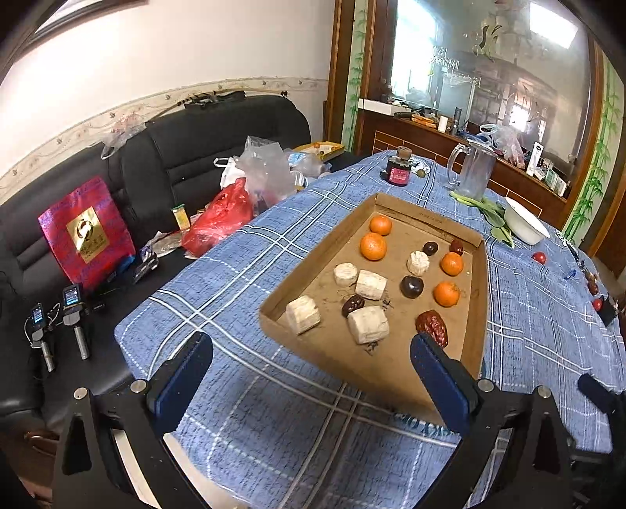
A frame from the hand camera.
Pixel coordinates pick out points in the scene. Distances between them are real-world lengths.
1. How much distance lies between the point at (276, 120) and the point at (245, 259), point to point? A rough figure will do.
113 centimetres
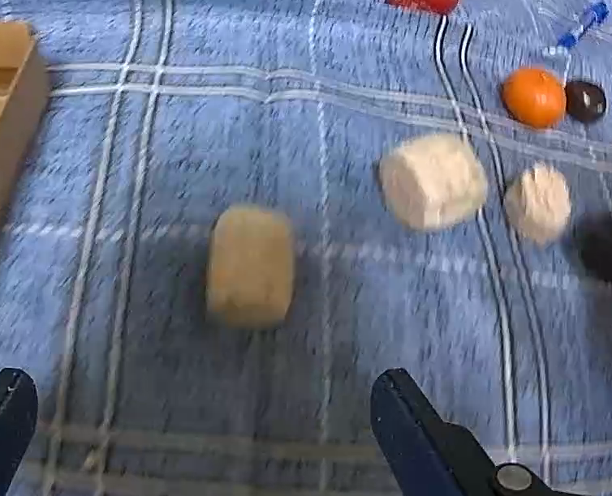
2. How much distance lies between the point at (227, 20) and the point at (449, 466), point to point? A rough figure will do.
22 centimetres
